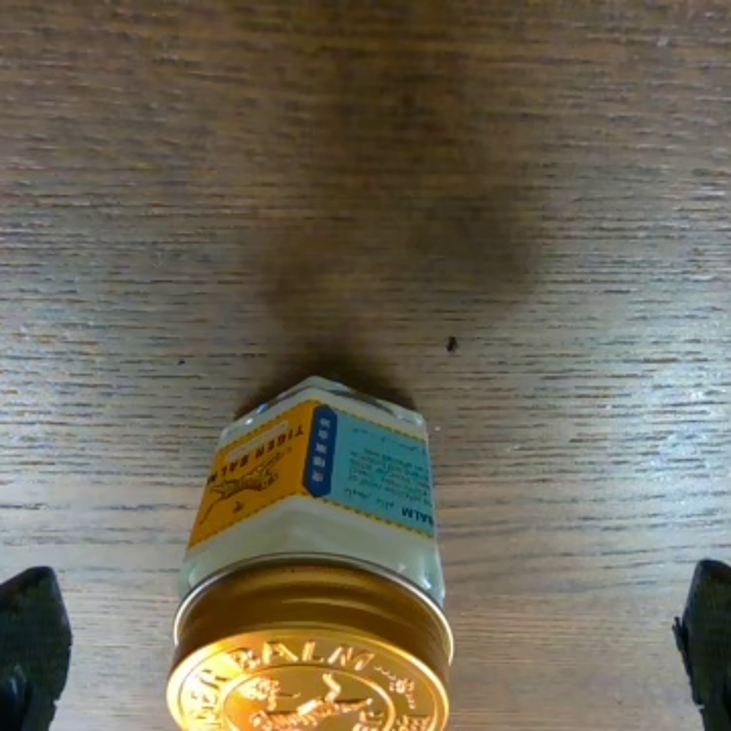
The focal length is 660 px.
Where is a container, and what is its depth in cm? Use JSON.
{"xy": [313, 632], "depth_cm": 8.1}
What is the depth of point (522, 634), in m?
0.167
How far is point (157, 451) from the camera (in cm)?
13.3
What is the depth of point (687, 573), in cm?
15.3
